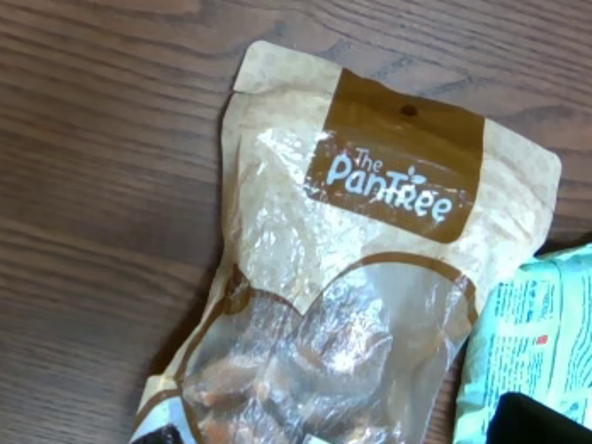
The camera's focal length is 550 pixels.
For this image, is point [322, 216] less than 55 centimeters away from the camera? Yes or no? yes
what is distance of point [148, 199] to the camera about 25.5 centimeters
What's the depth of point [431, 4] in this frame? about 26.7 centimeters
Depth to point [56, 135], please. about 24.2 centimeters
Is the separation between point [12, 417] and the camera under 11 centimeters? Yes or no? no
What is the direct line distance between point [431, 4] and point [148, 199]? about 16.0 centimeters
